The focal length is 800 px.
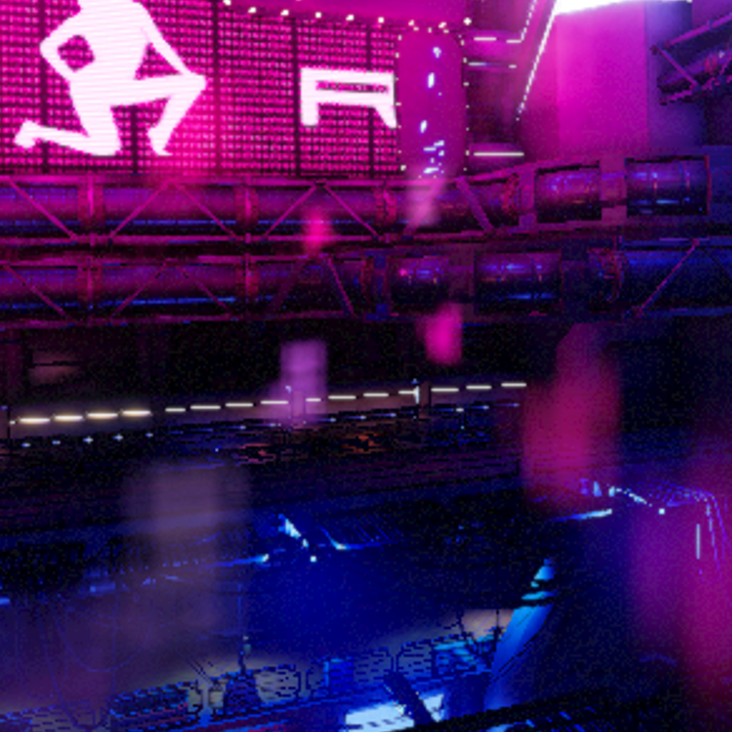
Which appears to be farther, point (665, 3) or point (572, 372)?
point (665, 3)

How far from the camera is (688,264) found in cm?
2208

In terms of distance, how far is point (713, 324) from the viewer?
2508 centimetres

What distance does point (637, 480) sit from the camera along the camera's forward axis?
68.3 feet

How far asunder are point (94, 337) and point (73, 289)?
4085 mm

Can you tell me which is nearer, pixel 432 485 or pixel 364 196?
pixel 432 485

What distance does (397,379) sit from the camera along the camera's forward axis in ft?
104

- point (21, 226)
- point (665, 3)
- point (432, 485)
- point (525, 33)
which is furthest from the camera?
point (525, 33)

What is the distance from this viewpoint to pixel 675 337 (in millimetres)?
26598

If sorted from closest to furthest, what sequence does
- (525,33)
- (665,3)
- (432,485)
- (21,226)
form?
(432,485)
(21,226)
(665,3)
(525,33)

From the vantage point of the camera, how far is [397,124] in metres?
29.4

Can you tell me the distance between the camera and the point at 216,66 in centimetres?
2735

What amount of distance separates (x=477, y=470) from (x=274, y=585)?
44.3 feet

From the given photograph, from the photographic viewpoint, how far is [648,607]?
27575 millimetres

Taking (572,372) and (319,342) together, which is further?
(319,342)

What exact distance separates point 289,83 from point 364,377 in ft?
38.1

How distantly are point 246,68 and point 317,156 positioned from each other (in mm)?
3974

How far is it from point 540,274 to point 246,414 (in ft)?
43.2

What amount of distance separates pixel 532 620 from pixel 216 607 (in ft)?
39.7

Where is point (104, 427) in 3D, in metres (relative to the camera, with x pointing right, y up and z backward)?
(-9.08, -1.96, -28.31)

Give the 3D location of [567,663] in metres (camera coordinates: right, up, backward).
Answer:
(6.45, -9.27, -26.81)

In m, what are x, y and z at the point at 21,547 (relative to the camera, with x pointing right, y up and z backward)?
(-6.71, -3.43, -16.19)

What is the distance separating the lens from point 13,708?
89.0 feet
